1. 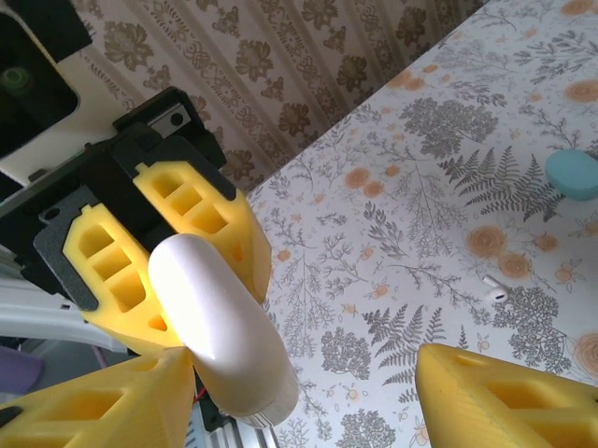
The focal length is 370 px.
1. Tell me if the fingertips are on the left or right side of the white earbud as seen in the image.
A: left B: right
A: left
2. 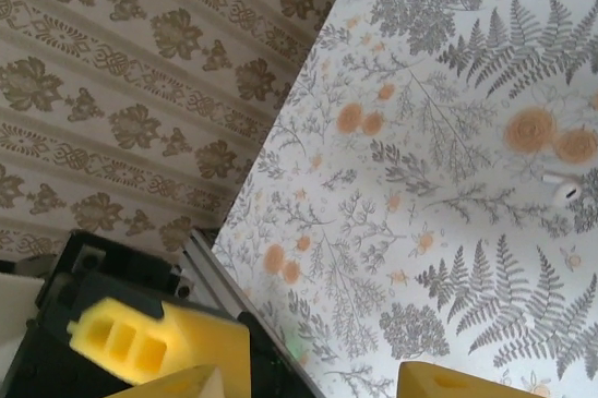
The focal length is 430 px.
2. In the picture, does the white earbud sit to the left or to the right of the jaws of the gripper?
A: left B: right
B: right
